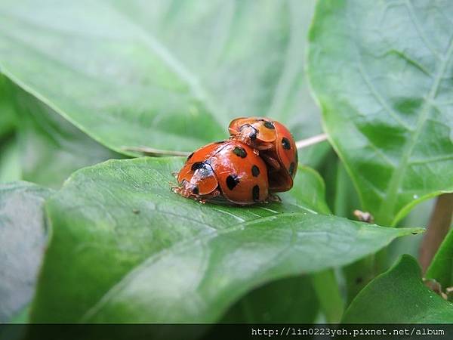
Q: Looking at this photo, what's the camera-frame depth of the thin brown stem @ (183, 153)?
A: 7.0 cm, roughly.
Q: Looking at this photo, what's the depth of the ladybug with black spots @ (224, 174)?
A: 6.1 cm, roughly.
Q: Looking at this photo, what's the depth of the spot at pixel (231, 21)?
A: 8.2 cm, roughly.
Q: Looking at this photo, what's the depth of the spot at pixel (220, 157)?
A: 6.1 cm, roughly.
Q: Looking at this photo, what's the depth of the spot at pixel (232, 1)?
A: 8.3 cm, roughly.
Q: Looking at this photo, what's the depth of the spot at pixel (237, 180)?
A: 6.0 cm, roughly.
